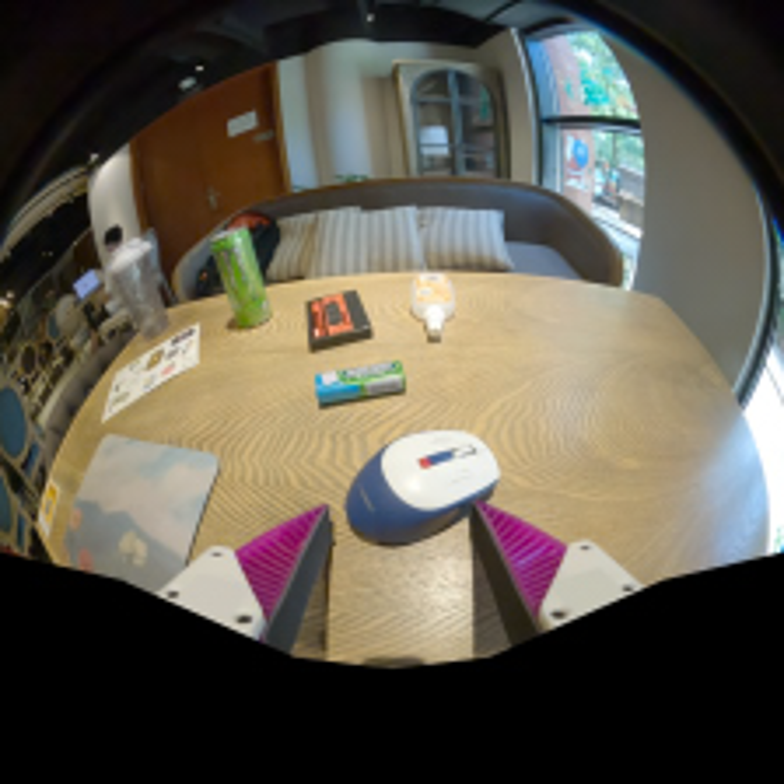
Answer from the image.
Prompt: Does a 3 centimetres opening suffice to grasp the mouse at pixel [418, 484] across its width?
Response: No.

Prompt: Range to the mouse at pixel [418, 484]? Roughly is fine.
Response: 18 centimetres or so.

